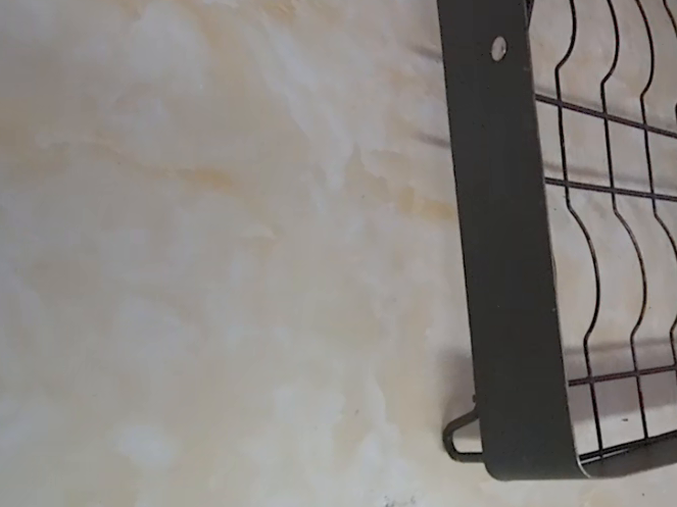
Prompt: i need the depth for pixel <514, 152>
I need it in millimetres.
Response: 250 millimetres

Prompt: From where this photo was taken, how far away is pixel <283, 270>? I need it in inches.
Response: 10.6 inches

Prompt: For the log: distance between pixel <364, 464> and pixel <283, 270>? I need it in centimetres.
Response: 7.4 centimetres

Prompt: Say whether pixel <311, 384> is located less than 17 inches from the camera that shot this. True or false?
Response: true

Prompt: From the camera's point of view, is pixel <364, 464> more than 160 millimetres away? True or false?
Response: true

